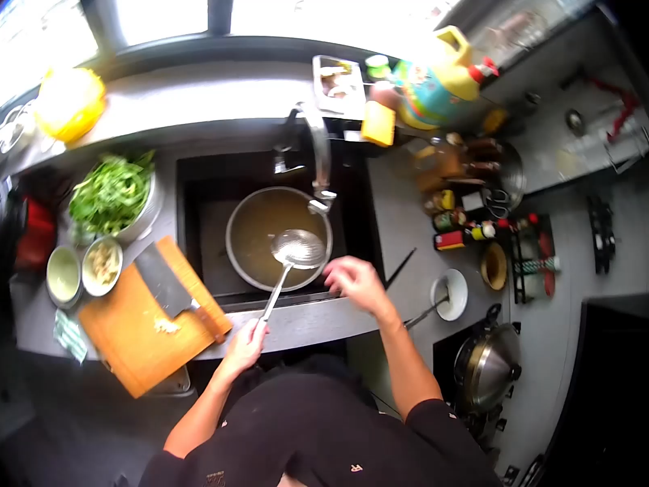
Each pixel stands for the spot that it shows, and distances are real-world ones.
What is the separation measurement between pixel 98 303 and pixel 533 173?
1401mm

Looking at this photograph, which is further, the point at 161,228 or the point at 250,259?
the point at 250,259

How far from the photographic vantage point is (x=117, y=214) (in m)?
0.429

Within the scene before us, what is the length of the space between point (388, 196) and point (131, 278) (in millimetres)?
812

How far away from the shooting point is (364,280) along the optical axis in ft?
1.505

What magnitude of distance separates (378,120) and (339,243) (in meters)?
0.526

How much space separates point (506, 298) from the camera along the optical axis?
95.1 centimetres

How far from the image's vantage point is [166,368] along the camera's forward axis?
1.668 ft

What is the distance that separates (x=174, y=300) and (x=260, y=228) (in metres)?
0.334

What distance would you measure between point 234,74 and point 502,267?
1.265 metres

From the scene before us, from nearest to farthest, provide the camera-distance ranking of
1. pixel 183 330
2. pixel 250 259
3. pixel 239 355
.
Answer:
pixel 239 355 → pixel 183 330 → pixel 250 259

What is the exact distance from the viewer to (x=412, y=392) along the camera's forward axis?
1.251ft

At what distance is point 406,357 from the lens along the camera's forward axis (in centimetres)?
40.2

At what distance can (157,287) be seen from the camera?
1.738 feet

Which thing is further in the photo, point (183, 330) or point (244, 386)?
point (183, 330)

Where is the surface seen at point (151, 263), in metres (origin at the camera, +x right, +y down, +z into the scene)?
(-0.447, 0.052, 0.535)

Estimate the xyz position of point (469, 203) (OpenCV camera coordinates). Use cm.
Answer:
(50.8, -14.0, 76.3)

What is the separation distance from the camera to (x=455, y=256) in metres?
0.861

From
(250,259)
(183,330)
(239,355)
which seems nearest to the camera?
(239,355)

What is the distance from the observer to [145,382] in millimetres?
476

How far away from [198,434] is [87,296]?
20.25 inches

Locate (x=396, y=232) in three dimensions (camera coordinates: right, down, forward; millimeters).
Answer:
(238, -37, 799)

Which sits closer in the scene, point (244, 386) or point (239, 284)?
point (244, 386)
